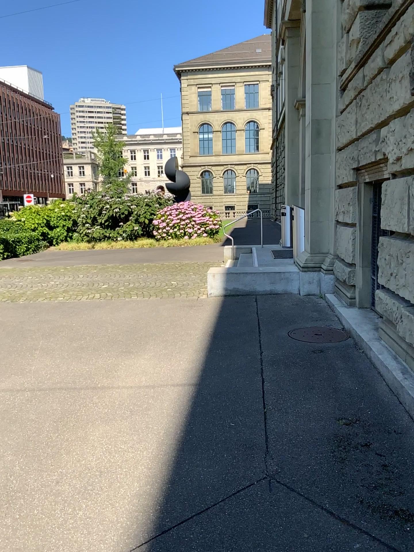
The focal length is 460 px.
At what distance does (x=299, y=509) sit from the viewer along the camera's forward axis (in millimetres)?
2264

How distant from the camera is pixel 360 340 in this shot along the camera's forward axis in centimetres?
450

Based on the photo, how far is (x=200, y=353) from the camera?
15.4ft

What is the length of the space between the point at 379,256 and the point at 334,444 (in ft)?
6.87

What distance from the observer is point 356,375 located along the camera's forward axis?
3848mm

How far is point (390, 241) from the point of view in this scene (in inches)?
161

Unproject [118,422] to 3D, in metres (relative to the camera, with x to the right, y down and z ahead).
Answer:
(-0.62, 1.07, 3.23)

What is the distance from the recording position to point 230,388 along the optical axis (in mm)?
3768

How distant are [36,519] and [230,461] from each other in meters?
1.08

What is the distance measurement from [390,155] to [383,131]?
324mm

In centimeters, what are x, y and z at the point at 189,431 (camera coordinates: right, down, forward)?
(-11, 108, 308)

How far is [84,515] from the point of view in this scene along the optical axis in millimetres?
2285

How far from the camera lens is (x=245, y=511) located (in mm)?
2264

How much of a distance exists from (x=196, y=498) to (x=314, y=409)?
1242 mm

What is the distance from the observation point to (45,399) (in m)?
3.69

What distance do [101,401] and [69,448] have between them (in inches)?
28.1

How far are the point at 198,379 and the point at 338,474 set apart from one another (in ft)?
5.53

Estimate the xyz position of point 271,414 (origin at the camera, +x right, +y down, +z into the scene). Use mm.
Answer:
(467, 1025, 3266)
